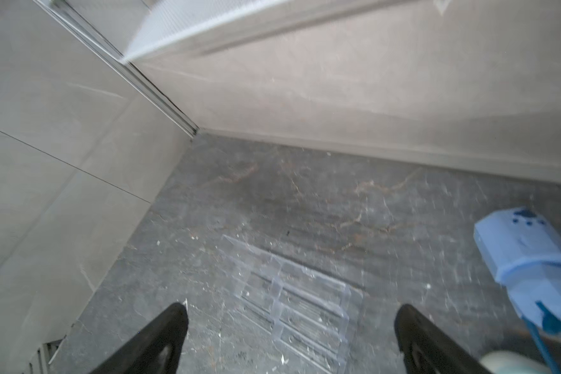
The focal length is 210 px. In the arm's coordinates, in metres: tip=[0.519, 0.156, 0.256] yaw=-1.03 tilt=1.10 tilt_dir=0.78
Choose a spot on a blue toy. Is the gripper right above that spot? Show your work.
Blue toy: pixel (533, 264)
Going straight down, the gripper lands at: (367, 329)
Gap right in the image ≈ 0.162 m
Gap up in the image ≈ 0.042 m
Image right, in the arm's axes = (cos(yaw), sin(yaw)) = (cos(-1.03), sin(-1.03)) = (0.515, -0.857)
Image up, in the arm's axes = (-sin(yaw), cos(yaw)) = (0.857, 0.515)
Move = gap right × image right + gap up × image up = 0.162 × (0.515, -0.857) + 0.042 × (0.857, 0.515) = (0.119, -0.117) m
New position = tip + move = (0.519, 0.156) + (0.119, -0.117) = (0.638, 0.039) m
Length of the move = √(0.119² + (-0.117)²) = 0.167 m
Lined up (within 0.02 m)? 0.167 ≥ 0.02, so no
